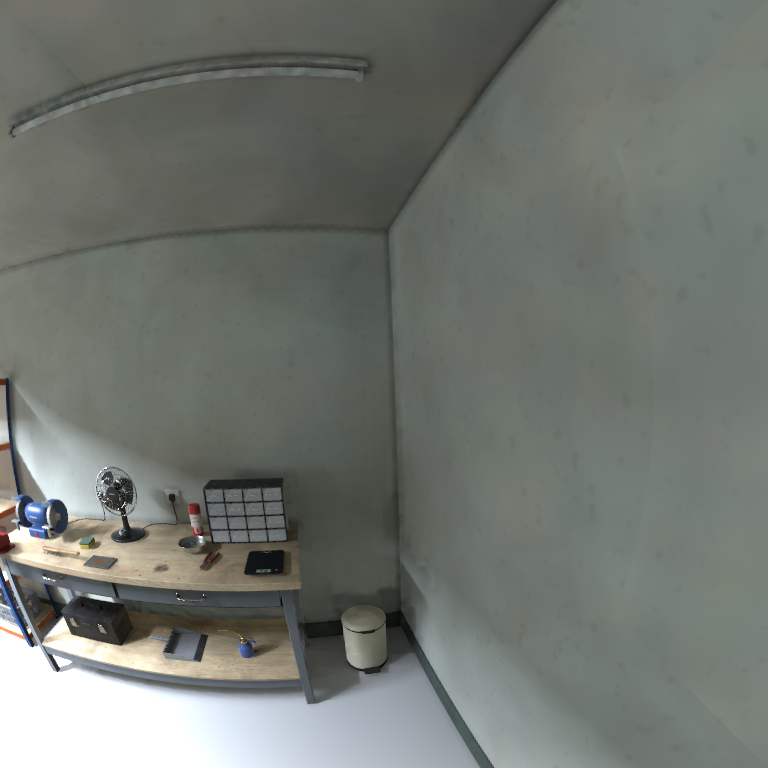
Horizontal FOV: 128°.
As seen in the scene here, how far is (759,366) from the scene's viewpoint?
253 millimetres

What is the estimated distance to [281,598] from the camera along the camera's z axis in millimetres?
1271

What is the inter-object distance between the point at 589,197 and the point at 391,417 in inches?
62.12

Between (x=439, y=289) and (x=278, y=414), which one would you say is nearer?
(x=439, y=289)

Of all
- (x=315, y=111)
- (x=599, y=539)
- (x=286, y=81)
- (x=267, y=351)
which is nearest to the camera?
(x=599, y=539)

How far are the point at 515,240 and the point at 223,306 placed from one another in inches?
60.70

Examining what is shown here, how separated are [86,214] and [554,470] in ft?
7.362

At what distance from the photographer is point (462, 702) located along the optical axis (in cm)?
102.9

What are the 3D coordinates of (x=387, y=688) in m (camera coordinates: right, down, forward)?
(0.019, 1.670, 1.363)

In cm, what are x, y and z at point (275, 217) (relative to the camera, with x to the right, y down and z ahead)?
(-59.3, -91.1, 166.5)

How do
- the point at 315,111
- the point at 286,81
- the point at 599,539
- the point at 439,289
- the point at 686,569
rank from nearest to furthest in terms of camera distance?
the point at 686,569
the point at 599,539
the point at 286,81
the point at 315,111
the point at 439,289

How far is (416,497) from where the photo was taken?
1.643m

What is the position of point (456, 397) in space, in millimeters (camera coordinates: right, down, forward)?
(256, 48, 1193)

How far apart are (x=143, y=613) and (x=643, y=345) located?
2714mm

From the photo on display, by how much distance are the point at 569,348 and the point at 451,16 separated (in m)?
0.898

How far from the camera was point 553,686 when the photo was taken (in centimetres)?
56.7

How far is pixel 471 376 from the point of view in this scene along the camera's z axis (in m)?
1.081

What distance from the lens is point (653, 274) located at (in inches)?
16.59

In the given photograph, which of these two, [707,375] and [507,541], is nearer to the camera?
[707,375]

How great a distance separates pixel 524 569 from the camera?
0.777m

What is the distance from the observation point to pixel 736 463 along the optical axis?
28.5cm

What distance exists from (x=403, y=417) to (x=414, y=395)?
0.226 meters

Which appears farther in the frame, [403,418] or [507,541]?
[403,418]
